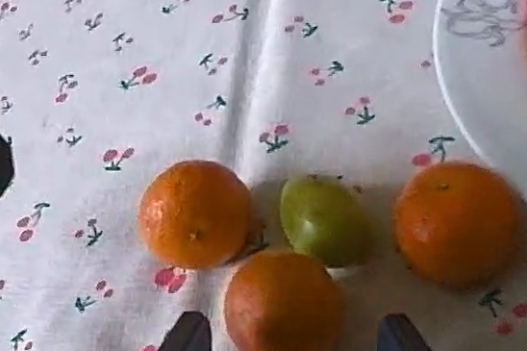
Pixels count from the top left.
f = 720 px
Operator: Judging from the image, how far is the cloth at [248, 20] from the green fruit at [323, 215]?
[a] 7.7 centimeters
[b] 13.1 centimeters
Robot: b
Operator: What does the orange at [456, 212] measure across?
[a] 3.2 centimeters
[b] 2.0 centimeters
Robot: a
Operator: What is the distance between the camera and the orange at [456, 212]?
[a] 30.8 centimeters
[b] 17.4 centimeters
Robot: b
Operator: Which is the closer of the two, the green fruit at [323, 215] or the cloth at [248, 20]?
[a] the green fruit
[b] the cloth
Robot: a
